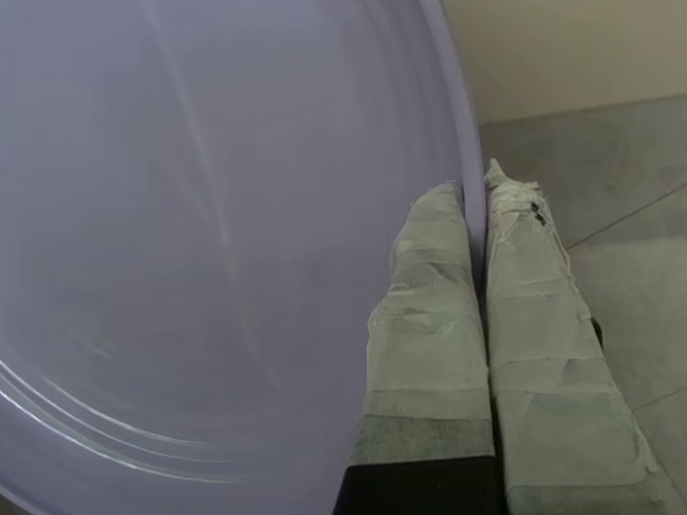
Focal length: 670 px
Q1. Need depth of the surface at (604, 195) from the camera. Give it in m. Answer in JSON.
A1. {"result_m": 1.088}

Q2. Quick one: depth of the surface at (683, 217) (m)? Answer in JSON.
A2. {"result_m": 1.054}

Q3. How much distance separates the camera from the surface at (657, 49) (m)? Answer in JSON.
A3. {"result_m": 0.181}

Q4. What's the 3D distance the surface at (601, 242) to the surface at (657, 49) (m)? Answer in JSON.
A4. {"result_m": 1.002}

Q5. Depth reading at the surface at (590, 145) (m)? Answer in JSON.
A5. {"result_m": 1.069}

